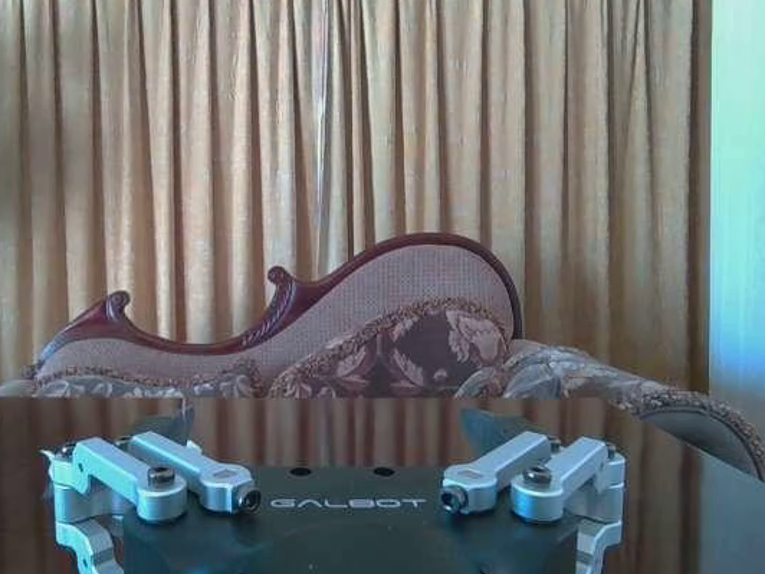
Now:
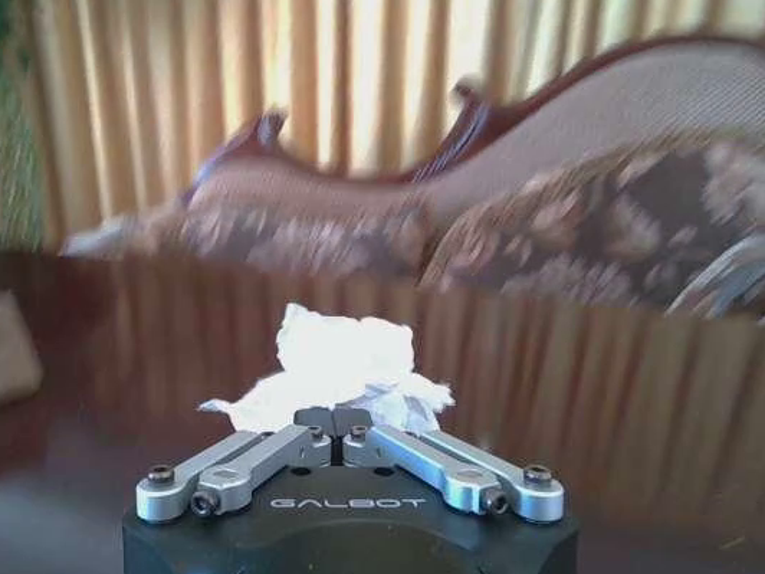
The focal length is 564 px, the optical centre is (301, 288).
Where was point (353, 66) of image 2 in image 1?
[186, 256]
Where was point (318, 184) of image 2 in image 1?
[161, 351]
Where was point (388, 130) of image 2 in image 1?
[218, 309]
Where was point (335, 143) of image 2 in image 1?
[173, 318]
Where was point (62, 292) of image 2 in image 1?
out of view
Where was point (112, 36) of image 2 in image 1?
out of view
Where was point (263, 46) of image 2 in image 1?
[107, 239]
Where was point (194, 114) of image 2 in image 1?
[38, 297]
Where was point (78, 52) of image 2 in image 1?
out of view
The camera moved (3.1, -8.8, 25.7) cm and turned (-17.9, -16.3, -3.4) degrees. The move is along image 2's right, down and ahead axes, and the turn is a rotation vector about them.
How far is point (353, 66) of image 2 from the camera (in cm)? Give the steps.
Same point in image 1: (186, 256)
Lens distortion: small
Corrected for the turn = (186, 256) rotated by (17.9, 16.3, 3.4) degrees = (355, 68)
Disparity in x = 355 - 353 = 2 px, too small to triangulate
Estimated depth ≈ 206.5 cm
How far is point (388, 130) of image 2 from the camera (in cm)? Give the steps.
Same point in image 1: (218, 309)
Lens distortion: small
Corrected for the turn = (218, 309) rotated by (17.9, 16.3, 3.4) degrees = (385, 127)
Disparity in x = 385 - 388 = -3 px, too small to triangulate
Estimated depth ≈ 209.6 cm
